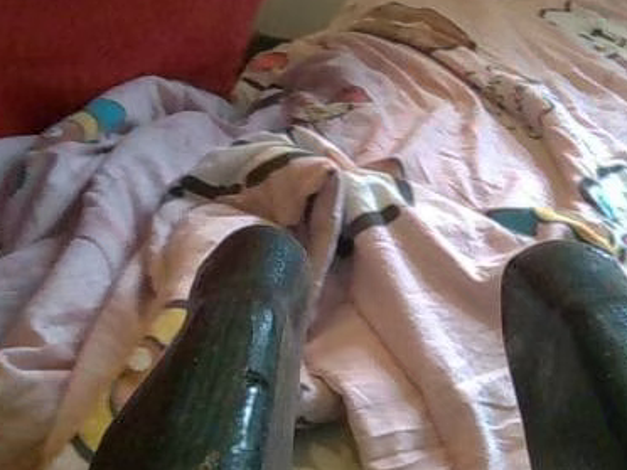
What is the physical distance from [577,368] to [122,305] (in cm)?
26.3

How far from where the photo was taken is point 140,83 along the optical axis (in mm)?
549

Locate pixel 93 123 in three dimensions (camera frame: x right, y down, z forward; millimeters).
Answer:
(-150, -76, 471)

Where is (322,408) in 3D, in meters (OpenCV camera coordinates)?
(0.005, 0.090, 0.348)

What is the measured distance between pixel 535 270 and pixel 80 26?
0.419 m

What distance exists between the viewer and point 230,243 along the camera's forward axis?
0.099m

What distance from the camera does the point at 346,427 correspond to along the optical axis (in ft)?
1.214

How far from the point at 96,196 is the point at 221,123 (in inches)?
9.76

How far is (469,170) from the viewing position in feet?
1.906

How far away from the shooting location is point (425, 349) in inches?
14.14

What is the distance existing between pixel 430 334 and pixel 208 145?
25.0cm

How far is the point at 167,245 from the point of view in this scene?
0.334 meters

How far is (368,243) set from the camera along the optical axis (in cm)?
39.0

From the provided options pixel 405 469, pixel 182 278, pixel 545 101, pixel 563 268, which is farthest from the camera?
pixel 545 101

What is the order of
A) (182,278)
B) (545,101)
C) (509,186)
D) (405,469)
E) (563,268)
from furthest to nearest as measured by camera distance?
(545,101) > (509,186) > (405,469) > (182,278) > (563,268)

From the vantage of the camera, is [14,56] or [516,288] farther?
[14,56]

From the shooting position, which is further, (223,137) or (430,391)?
(223,137)

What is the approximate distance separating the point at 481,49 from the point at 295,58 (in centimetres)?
23.3

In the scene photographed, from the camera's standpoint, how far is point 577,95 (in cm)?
78.0

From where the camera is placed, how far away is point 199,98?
637 mm

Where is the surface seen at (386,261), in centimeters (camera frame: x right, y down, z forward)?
(4.2, 1.6, 38.6)

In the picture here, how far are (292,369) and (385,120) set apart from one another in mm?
563

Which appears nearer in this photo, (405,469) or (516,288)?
(516,288)
